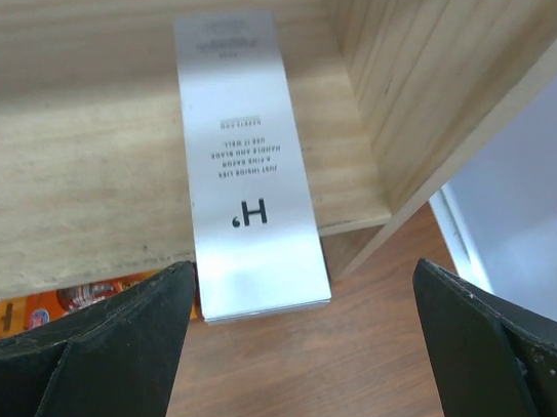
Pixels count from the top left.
Along the optical axis, the point at 250,358 is offset behind the point at 28,1 by 13.0cm.
From the lens, the wooden shelf near 63,174 is about 23.0cm away.
Of the point at 98,10 and the point at 281,81, the shallower in depth is the point at 281,81.
